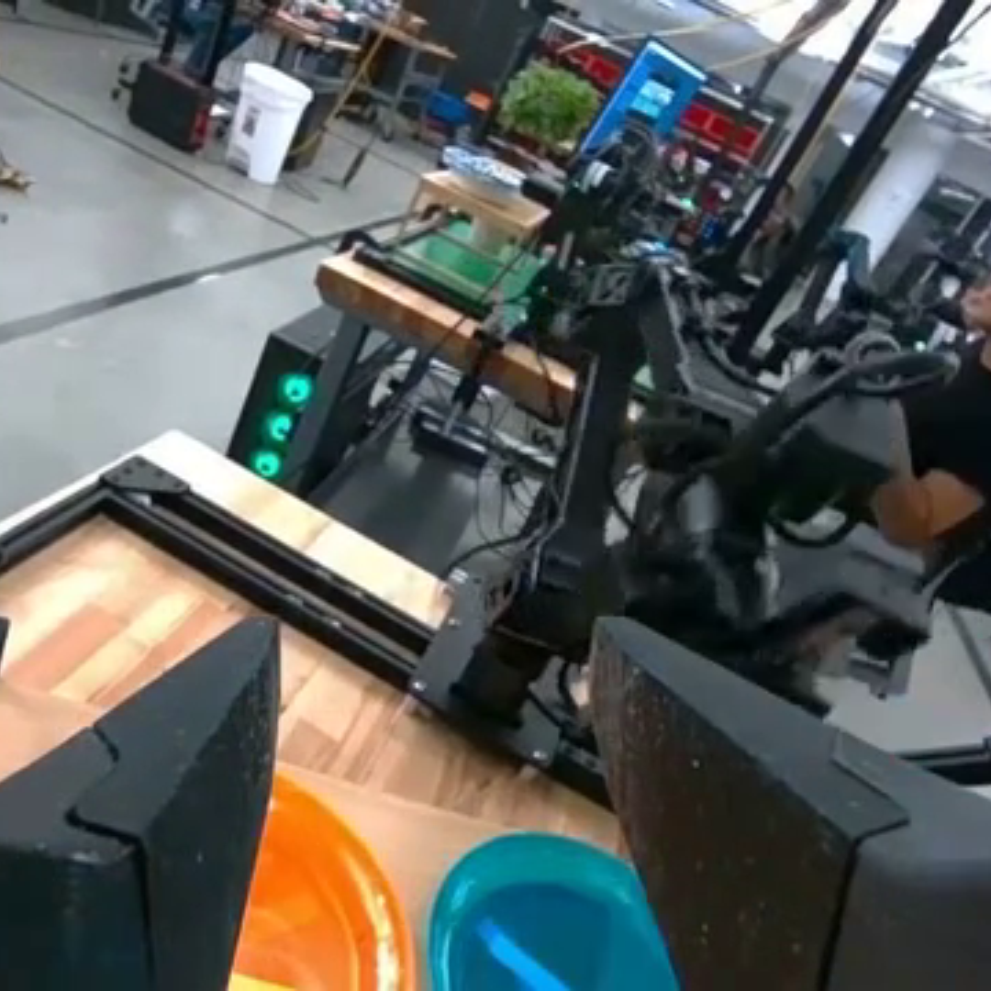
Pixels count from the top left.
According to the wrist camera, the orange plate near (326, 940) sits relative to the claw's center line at nine inches down.
